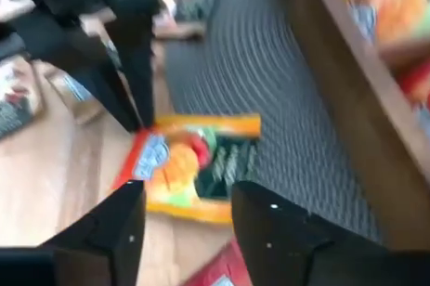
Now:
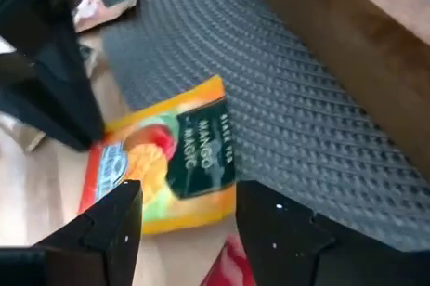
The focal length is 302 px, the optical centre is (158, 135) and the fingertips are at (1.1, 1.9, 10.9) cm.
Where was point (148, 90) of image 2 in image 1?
[193, 102]
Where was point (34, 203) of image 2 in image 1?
[75, 168]
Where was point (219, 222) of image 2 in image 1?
[227, 227]
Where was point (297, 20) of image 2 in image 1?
[330, 94]
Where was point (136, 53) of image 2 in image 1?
[191, 70]
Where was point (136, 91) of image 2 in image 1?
[183, 99]
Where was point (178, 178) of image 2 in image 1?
[203, 181]
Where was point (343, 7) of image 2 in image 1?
[367, 107]
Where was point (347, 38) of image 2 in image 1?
[363, 127]
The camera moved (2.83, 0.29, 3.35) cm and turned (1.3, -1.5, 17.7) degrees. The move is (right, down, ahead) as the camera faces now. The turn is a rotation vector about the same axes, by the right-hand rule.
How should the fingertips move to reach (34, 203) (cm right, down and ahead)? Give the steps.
Match in image 1: (75, 168)
Lens distortion: small
With the camera's turn undone = (75, 168) rotated by (-1.3, 1.5, -17.7) degrees = (98, 197)
Disparity in x = 98 - 34 = 64 px
Pixels from centre = 98 - 158 = -60 px
Depth = (focal length × move right - pixels from centre × move ahead) / disparity = (302 × 2.83 - (-60) × 3.35) / 64 = (854.66 - (-201)) / 64 = 1055.66 / 64 = 16.5 cm
Right of the camera = (x - centre x) × depth / focal length = (34 - 158) × 16.5 / 302 = -6.8 cm
Down from the camera = (y - centre y) × depth / focal length = (203 - 135) × 16.5 / 302 = 3.7 cm
Offset = (right, down, depth) - fingertips = (-6.8, 3.7, 16.5) - (1.1, 1.9, 10.9) = (-7.9, 1.8, 5.6) cm
Between the fingers? no
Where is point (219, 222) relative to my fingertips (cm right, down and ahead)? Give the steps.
Match in image 1: (227, 227)
Lens distortion: small
With the camera's turn undone = (227, 227) rotated by (-1.3, 1.5, -17.7) degrees = (262, 208)
Disparity in x = 262 - 219 = 43 px
Pixels from centre = 262 - 158 = 104 px
Depth = (focal length × move right - pixels from centre × move ahead) / disparity = (302 × 2.83 - 104 × 3.35) / 43 = (854.66 - 348.4) / 43 = 506.26 / 43 = 11.8 cm
Right of the camera = (x - centre x) × depth / focal length = (219 - 158) × 11.8 / 302 = 2.4 cm
Down from the camera = (y - centre y) × depth / focal length = (222 - 135) × 11.8 / 302 = 3.4 cm
Offset = (right, down, depth) - fingertips = (2.4, 3.4, 11.8) - (1.1, 1.9, 10.9) = (1.3, 1.5, 0.9) cm
Between the fingers? maybe
